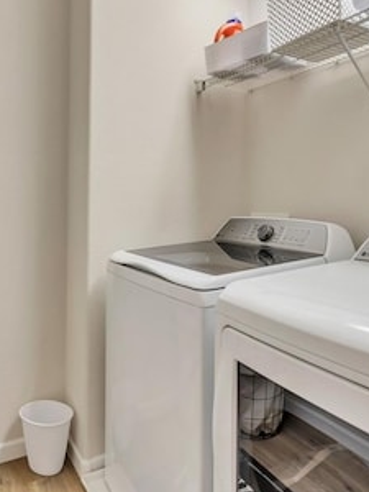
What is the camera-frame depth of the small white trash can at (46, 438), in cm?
177.1
